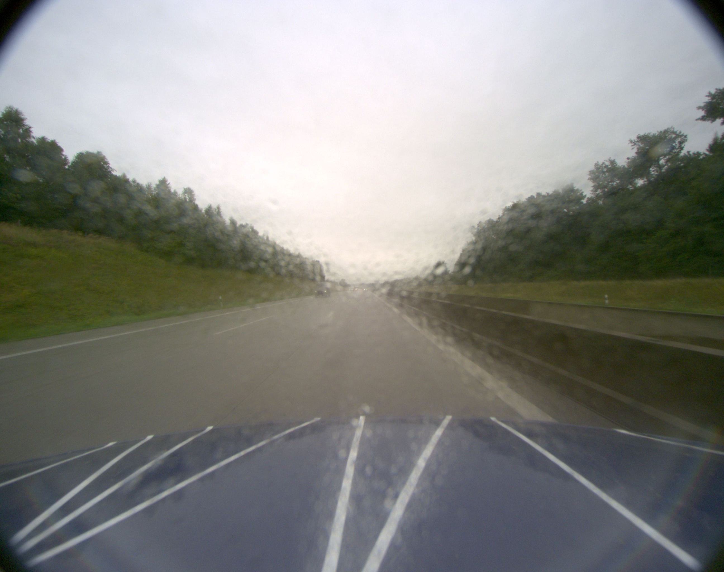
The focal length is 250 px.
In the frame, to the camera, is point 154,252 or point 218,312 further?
point 154,252

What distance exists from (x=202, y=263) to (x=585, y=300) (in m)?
50.2

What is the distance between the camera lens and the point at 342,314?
584 inches

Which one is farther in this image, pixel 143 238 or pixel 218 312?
pixel 143 238

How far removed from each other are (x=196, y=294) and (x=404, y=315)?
22.4 meters

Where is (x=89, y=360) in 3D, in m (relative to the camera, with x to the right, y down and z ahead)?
(-6.99, 1.82, 6.49)

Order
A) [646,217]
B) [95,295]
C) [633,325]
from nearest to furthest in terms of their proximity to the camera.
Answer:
[633,325], [95,295], [646,217]

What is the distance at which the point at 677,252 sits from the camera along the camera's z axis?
2991 centimetres

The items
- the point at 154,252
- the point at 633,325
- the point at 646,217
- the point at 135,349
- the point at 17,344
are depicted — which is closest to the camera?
the point at 633,325

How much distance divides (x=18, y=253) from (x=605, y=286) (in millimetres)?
53642

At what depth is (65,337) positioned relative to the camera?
993cm

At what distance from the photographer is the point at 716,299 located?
64.2ft

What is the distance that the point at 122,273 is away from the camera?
867 inches

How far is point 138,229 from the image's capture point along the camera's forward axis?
31.9 metres

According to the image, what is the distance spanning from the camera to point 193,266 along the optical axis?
1424 inches

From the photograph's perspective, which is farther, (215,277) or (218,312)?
(215,277)

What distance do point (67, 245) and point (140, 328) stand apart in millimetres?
19783

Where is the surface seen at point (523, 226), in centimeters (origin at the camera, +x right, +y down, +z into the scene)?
(4158, -1609, 6607)

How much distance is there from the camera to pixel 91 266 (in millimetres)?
20939

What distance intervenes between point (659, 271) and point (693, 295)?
14973 millimetres

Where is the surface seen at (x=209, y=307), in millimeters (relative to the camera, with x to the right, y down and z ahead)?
(-14700, 1780, 24317)

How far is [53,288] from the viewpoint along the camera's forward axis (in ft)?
50.3

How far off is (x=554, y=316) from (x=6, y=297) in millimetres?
24049
